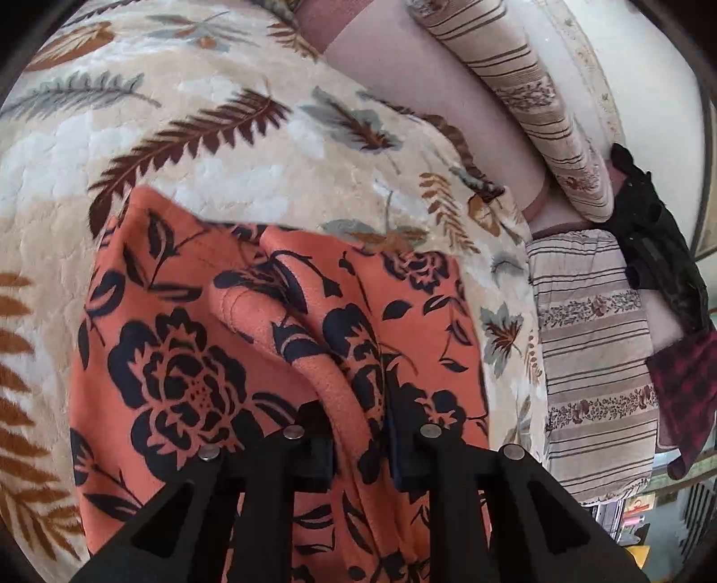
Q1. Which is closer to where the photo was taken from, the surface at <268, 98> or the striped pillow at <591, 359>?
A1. The surface at <268, 98>

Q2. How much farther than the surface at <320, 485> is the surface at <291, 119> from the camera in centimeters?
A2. 15.1 cm

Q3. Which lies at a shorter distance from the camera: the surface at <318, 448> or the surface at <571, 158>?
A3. The surface at <318, 448>

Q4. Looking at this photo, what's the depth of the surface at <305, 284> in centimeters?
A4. 11.7 cm

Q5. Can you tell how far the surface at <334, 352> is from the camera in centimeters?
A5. 11.0 cm

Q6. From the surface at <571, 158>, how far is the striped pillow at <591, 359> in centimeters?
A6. 47.7 cm

